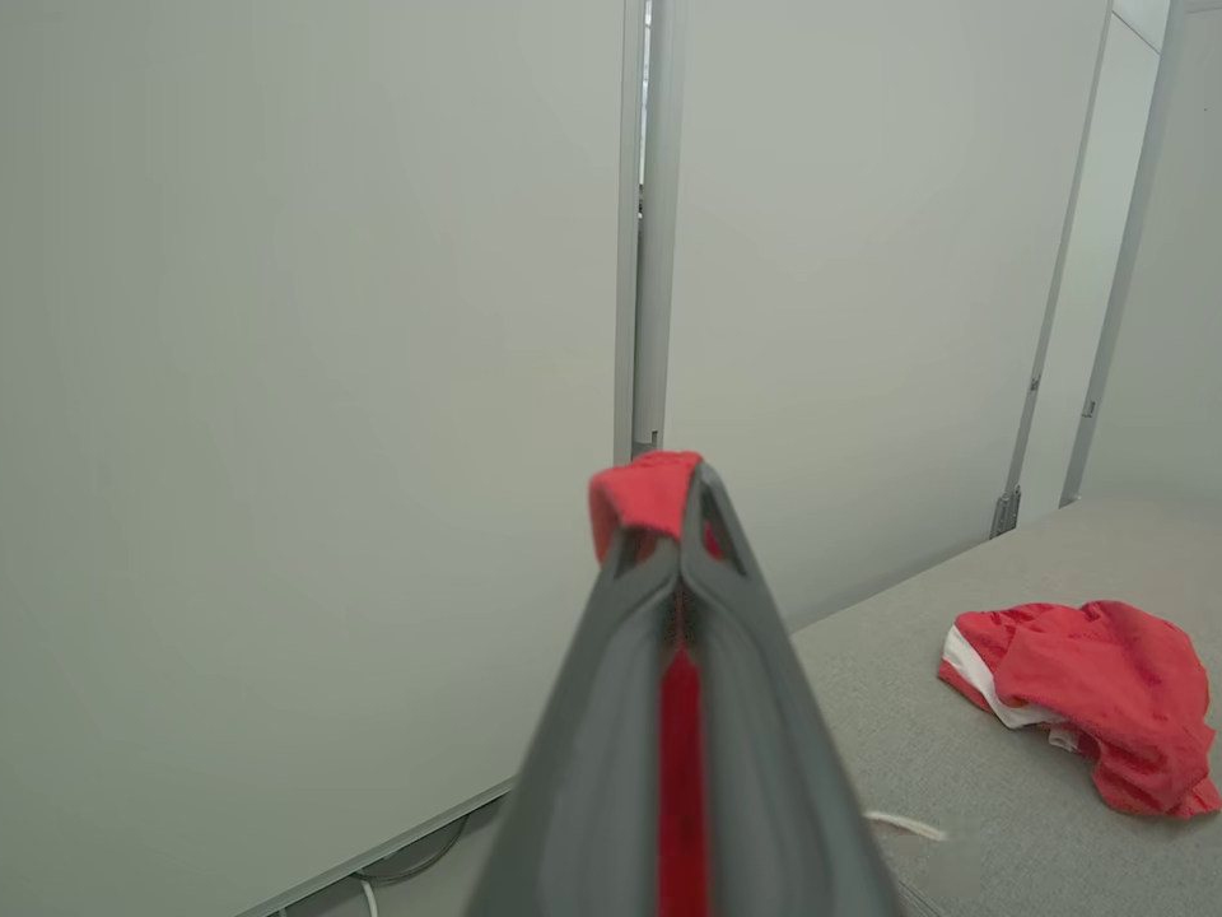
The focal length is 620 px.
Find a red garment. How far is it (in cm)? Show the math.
Location: (1094, 666)
Opposite edges: (1064, 745), (1159, 619)
Apparent size = sqrt((1159 - 1064)^2 + (745 - 619)^2) = 158 px
Real size: about 12.8 cm
Depth = focal length * real size / apparent size = 620 * 12.8 / 158 = 50.2 cm
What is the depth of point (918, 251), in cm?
100.1
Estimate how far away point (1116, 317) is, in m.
1.268
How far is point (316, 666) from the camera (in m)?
0.590
